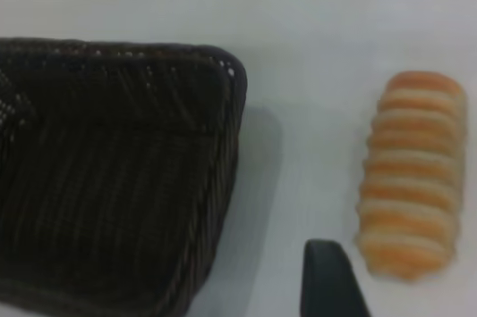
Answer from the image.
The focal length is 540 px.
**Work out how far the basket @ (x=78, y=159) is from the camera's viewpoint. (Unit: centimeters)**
I'd say 50.5 centimeters.

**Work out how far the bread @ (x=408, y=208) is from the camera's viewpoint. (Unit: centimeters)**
I'd say 34.5 centimeters.

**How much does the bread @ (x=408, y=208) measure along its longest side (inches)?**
close to 5.7 inches

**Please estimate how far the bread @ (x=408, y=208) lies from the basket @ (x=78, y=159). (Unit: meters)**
approx 0.293 meters

